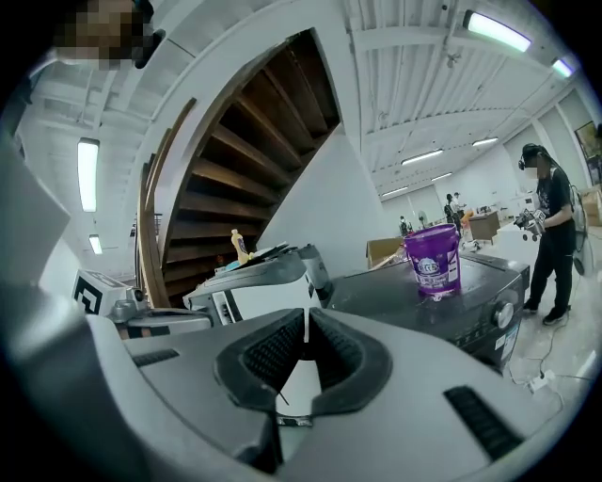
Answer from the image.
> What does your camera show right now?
A fisheye view over gripper jaws shows a bright white indoor workspace with a wooden staircase, a purple bucket on a dark appliance, and people in the background.
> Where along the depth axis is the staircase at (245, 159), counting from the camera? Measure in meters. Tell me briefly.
Close to 1.07 m.
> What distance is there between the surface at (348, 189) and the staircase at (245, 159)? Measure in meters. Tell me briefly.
It comes to 1.21 m.
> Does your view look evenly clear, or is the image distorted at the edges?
Strong fisheye distortion with dark corners.
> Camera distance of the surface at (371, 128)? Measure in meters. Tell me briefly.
The surface at (371, 128) sits about 1.89 m away.
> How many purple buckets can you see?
There is one purple bucket.
